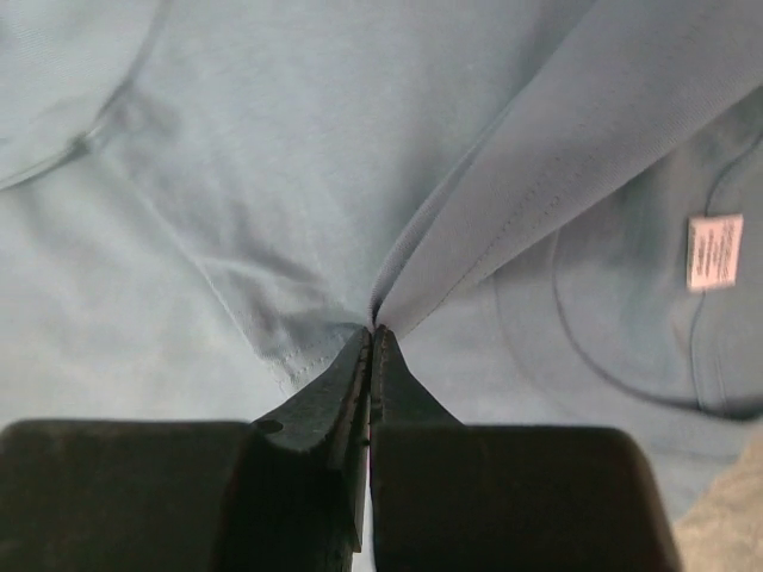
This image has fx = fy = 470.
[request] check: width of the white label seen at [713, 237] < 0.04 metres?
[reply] yes
